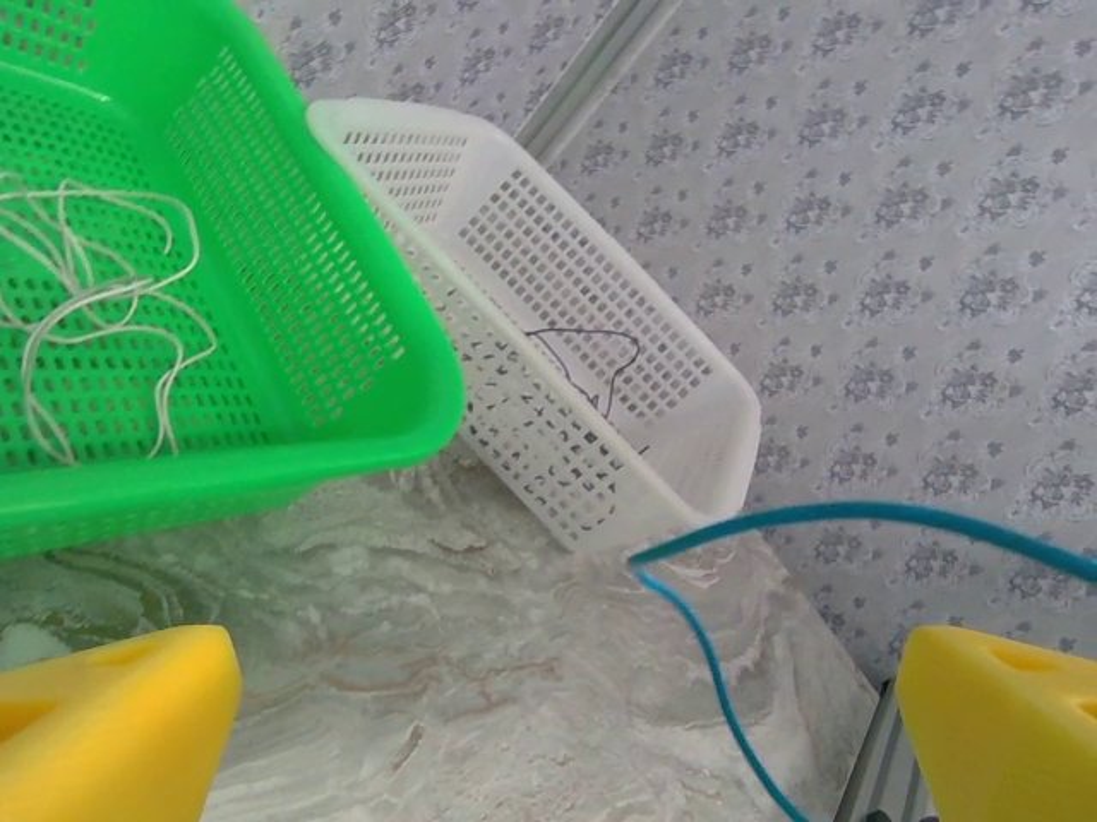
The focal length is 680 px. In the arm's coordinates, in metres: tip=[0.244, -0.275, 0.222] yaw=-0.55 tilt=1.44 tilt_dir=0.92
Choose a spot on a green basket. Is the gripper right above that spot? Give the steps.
Green basket: pixel (333, 375)
Where the gripper would land: below the image
Offset right in the image ≈ -0.029 m
Offset up in the image ≈ 0.237 m
Image right, in the arm's axes = (cos(yaw), sin(yaw)) = (cos(-0.55), sin(-0.55)) = (0.853, -0.523)
Image up, in the arm's axes = (-sin(yaw), cos(yaw)) = (0.523, 0.853)
Move = offset right × image right + offset up × image up = -0.029 × (0.853, -0.523) + 0.237 × (0.523, 0.853) = (0.099, 0.217) m
New position = tip + move = (0.244, -0.275) + (0.099, 0.217) = (0.343, -0.058) m
Length of the move = √(0.099² + 0.217²) = 0.239 m
Lined up (within 0.02 m)? 0.239 ≥ 0.02, so no
